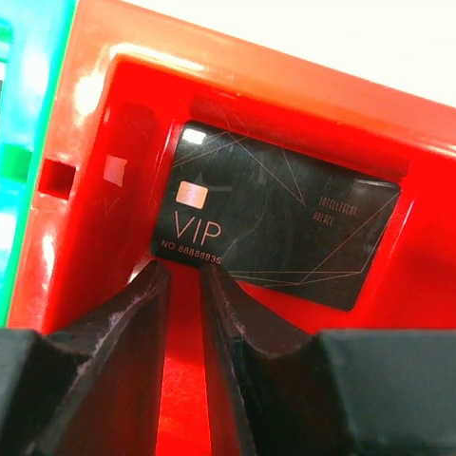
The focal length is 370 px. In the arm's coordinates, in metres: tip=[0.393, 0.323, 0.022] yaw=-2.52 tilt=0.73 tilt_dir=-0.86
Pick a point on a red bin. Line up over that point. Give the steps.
Red bin: at (441, 238)
Going straight down, the gripper lands at: (185, 271)
Gap right in the picture: about 0.093 m
Gap up in the picture: about 0.016 m
Picture right, in the arm's axes = (cos(yaw), sin(yaw)) = (cos(-2.52), sin(-2.52)) = (-0.813, -0.582)
Picture up, in the arm's axes = (-sin(yaw), cos(yaw)) = (0.582, -0.813)
Move = gap right * picture right + gap up * picture up = 0.093 * (-0.813, -0.582) + 0.016 * (0.582, -0.813) = (-0.066, -0.067) m
Target = tip + move = (0.393, 0.323) + (-0.066, -0.067) = (0.327, 0.256) m
Distance to move = sqrt((-0.066)^2 + (-0.067)^2) = 0.094 m
Lined up before moving (within 0.02 m)? 0.094 >= 0.02, so no
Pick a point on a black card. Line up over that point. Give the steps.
Black card: at (275, 228)
Going straight down, the gripper lands at: (185, 271)
Gap right in the picture: about 0.035 m
Gap up in the picture: about 0.018 m
Picture right, in the arm's axes = (cos(yaw), sin(yaw)) = (cos(-2.52), sin(-2.52)) = (-0.813, -0.582)
Picture up, in the arm's axes = (-sin(yaw), cos(yaw)) = (0.582, -0.813)
Move = gap right * picture right + gap up * picture up = 0.035 * (-0.813, -0.582) + 0.018 * (0.582, -0.813) = (-0.018, -0.035) m
Target = tip + move = (0.393, 0.323) + (-0.018, -0.035) = (0.375, 0.288) m
Distance to move = sqrt((-0.018)^2 + (-0.035)^2) = 0.039 m
Lined up before moving (within 0.02 m)? 0.039 >= 0.02, so no
